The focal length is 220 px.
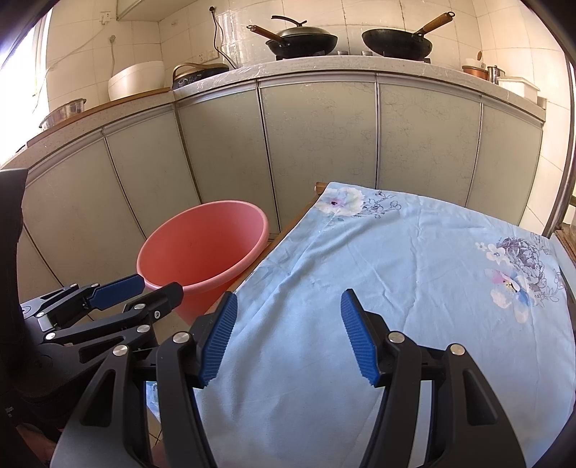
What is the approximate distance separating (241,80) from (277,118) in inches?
7.65

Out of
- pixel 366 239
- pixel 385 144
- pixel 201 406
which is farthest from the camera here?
pixel 385 144

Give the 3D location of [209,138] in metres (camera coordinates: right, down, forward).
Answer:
(-0.322, -0.400, 0.792)

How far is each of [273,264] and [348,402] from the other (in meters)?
0.178

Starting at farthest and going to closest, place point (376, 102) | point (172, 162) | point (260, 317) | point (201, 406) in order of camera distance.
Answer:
point (172, 162) > point (376, 102) > point (260, 317) > point (201, 406)

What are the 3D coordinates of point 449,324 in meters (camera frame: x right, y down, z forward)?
(0.168, 0.091, 0.174)

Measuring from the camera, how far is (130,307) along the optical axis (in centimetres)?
10.2

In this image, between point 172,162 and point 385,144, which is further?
point 172,162

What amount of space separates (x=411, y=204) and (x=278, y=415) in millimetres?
350

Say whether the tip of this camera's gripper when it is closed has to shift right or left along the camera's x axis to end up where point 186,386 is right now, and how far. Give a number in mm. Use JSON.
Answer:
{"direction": "left", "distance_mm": 33}

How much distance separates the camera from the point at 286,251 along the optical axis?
0.941 ft

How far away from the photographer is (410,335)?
0.177 meters

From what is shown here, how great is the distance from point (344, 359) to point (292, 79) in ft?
2.463

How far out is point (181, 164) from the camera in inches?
32.77

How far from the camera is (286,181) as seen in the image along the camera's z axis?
83.8 cm

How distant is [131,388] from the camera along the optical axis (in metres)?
0.049

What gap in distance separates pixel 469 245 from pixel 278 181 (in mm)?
712

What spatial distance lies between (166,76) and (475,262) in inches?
53.97

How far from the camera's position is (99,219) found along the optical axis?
48.7cm

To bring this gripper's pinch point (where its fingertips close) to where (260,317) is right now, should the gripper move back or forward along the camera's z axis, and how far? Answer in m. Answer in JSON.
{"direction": "forward", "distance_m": 0.082}

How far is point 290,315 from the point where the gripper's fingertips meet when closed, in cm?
9.5

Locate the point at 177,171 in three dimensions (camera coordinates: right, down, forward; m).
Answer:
(-0.470, -0.280, 0.819)

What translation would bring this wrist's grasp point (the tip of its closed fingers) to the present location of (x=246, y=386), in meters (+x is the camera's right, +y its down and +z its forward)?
(-0.038, 0.091, 0.026)

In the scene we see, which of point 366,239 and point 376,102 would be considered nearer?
point 366,239

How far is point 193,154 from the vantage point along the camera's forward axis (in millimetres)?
851

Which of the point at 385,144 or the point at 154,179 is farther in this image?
the point at 154,179

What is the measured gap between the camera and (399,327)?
0.187 m
